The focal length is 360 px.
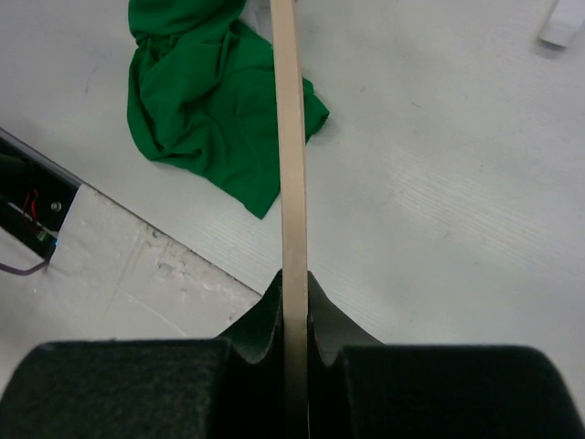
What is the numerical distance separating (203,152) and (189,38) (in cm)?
12.6

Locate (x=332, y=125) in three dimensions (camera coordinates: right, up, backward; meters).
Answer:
(0.038, 0.117, -0.422)

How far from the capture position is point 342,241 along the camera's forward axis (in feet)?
1.334

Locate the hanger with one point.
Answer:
(291, 137)

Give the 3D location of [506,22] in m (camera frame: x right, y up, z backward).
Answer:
(0.223, 0.218, -0.382)

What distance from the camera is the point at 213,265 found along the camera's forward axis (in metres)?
0.441

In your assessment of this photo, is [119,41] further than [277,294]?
Yes

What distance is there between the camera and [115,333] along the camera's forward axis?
46.8 cm

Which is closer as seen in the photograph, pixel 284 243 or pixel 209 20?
pixel 284 243

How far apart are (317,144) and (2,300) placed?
20.17 inches

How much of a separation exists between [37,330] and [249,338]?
0.565m

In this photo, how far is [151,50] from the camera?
425 mm

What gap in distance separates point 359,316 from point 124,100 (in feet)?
1.415

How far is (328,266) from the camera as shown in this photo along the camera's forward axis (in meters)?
0.408

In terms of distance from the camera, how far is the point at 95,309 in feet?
1.572

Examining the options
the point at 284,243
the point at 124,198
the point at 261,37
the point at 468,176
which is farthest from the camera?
the point at 124,198

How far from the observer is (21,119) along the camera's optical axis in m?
0.551

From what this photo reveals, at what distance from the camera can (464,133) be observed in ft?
1.256
